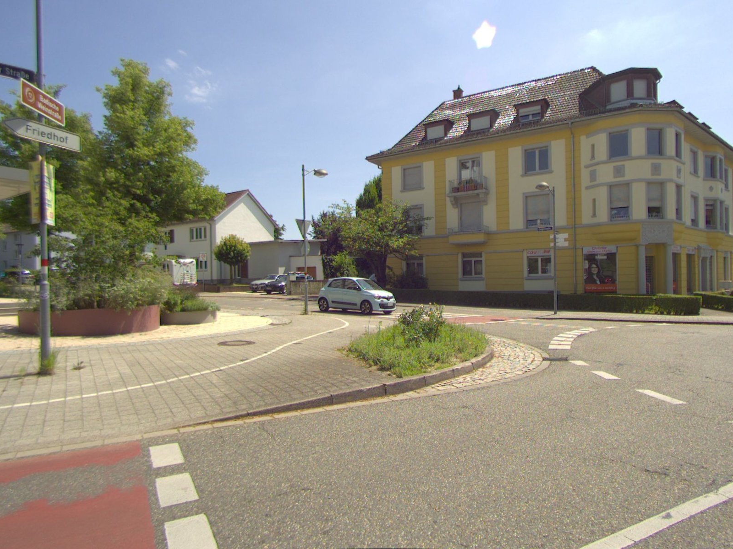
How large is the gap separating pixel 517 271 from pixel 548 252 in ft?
7.39

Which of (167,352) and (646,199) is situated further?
(646,199)

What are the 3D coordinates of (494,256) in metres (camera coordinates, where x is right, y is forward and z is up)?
(8.73, 30.40, 1.19)

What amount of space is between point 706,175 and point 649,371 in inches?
1260

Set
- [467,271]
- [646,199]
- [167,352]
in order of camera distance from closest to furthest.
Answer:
[167,352], [646,199], [467,271]

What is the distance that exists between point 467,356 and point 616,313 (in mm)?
13627

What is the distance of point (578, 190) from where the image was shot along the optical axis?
2744 centimetres

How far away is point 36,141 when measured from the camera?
6.71 meters

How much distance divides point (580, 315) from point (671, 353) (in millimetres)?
9531

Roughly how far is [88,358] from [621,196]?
27.3 m

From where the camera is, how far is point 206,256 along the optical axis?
46781 mm

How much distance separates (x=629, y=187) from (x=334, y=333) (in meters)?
22.4

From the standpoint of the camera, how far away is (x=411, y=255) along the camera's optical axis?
34775 millimetres

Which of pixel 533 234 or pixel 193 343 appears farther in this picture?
pixel 533 234

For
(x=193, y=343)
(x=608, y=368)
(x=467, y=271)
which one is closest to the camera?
(x=608, y=368)

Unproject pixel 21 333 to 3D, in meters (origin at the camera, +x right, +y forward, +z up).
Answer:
(-7.39, 10.10, -1.23)

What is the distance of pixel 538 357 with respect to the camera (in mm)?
9046

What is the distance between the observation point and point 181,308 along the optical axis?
1346 centimetres

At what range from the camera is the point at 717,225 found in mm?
32160

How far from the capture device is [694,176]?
30.5m

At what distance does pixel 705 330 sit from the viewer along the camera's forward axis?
41.5ft

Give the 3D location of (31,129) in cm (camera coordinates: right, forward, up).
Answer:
(-469, 661, 197)

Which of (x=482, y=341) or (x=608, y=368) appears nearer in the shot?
(x=608, y=368)
